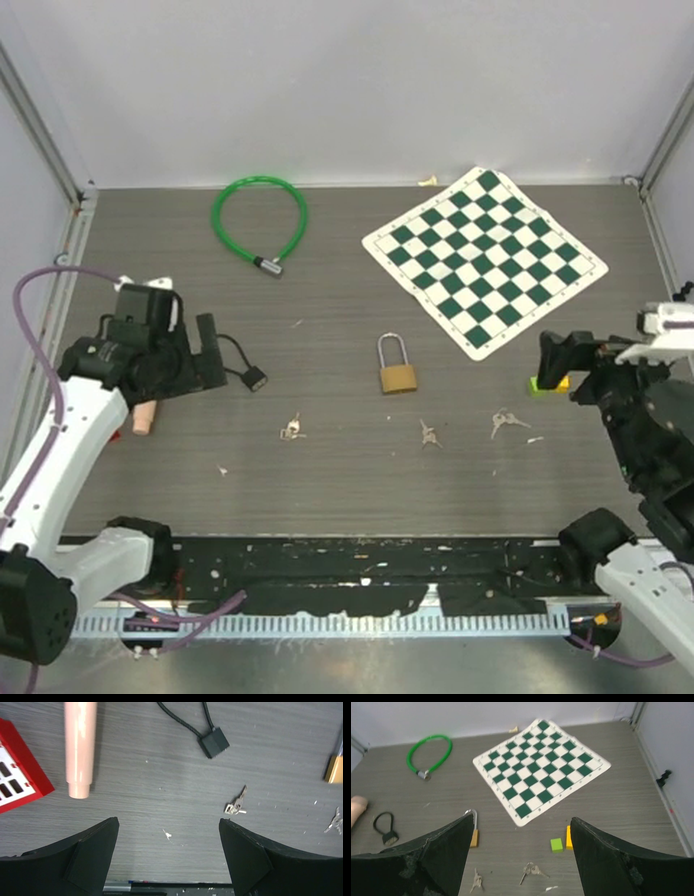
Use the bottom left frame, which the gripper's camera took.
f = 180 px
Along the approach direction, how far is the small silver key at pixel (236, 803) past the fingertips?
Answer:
10.2 cm.
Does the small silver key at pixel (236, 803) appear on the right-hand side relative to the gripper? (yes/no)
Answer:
Yes.
